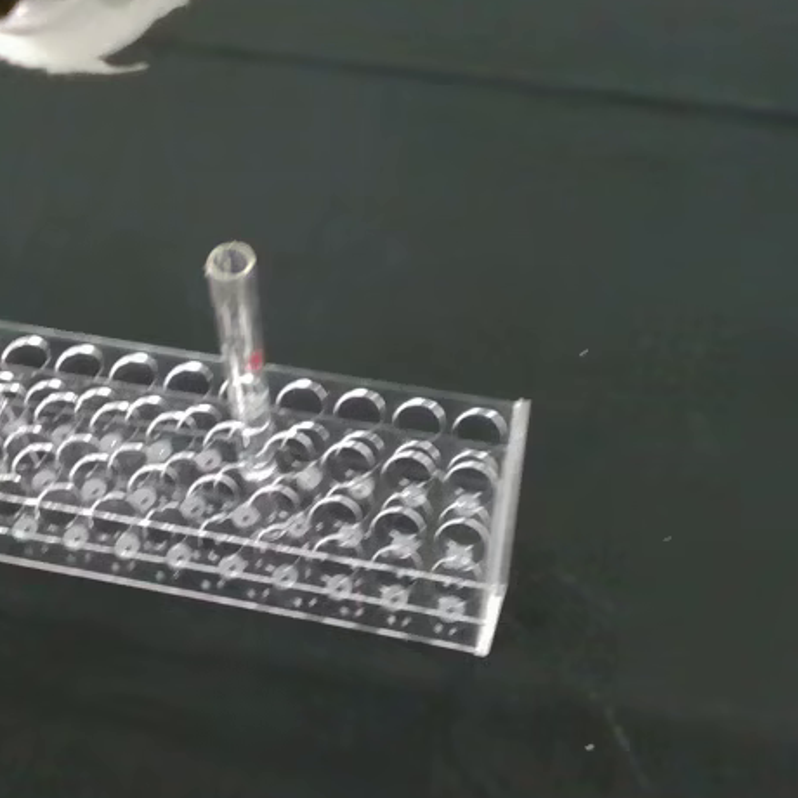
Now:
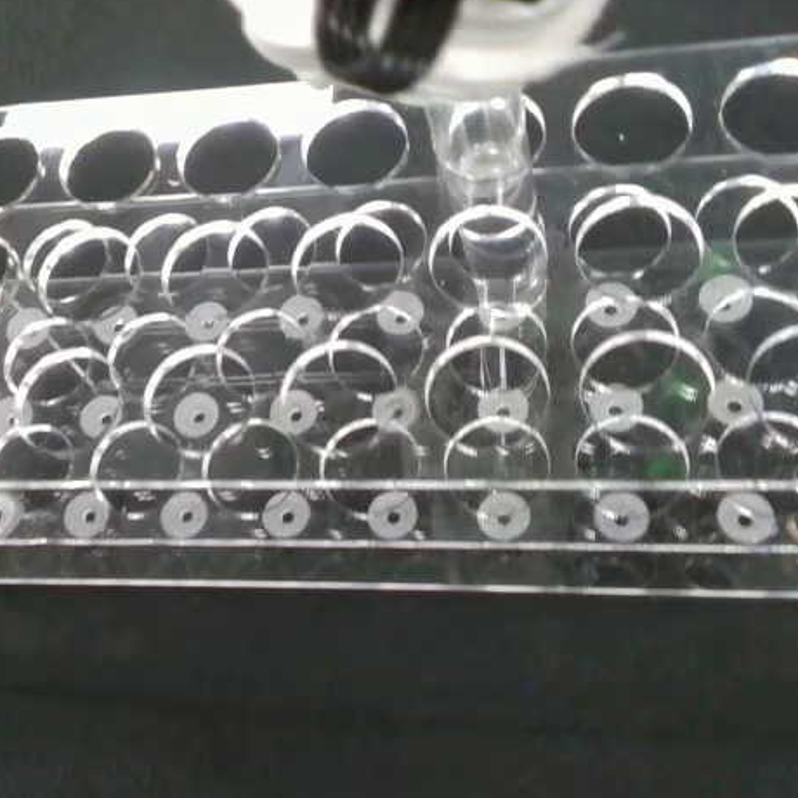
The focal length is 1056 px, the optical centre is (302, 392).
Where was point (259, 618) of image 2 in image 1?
[100, 594]
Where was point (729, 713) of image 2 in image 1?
[303, 673]
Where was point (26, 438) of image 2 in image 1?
[8, 480]
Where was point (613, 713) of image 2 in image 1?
[252, 665]
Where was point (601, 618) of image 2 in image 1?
[260, 622]
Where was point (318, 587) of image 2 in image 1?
[132, 584]
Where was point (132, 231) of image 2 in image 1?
[81, 394]
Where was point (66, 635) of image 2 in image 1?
[1, 585]
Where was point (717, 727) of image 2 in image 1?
[296, 678]
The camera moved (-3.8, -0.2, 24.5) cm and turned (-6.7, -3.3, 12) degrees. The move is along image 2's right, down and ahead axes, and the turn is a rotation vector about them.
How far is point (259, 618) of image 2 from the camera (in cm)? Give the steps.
Same point in image 1: (100, 594)
Lens distortion: small
Without the rotation = (100, 594) rotated by (6.7, 3.3, -12) degrees = (197, 498)
Parallax in y = 498 − 618 = -120 px
Pixels from centre = 498 − 392 = 106 px
Depth = (focal length × move down − pixels from centre × move ahead) ÷ parallax = (1056 × (-0.2) − 106 × 24.5) ÷ (-120) = (-211.2 − 2597) ÷ (-120) = -2808.2 ÷ (-120) = 23.4 cm
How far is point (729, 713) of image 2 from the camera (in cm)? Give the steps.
Same point in image 1: (303, 673)
Lens distortion: small
Without the rotation = (303, 673) rotated by (6.7, 3.3, -12) degrees = (407, 533)
Parallax in x = 407 − 729 = -322 px
Pixels from centre = 407 − 302 = 105 px
Depth = (focal length × move right − pixels from centre × move ahead) ÷ parallax = (1056 × (-3.8) − 105 × 24.5) ÷ (-322) = (-4012.8 − 2572.5) ÷ (-322) = -6585.3 ÷ (-322) = 20.5 cm
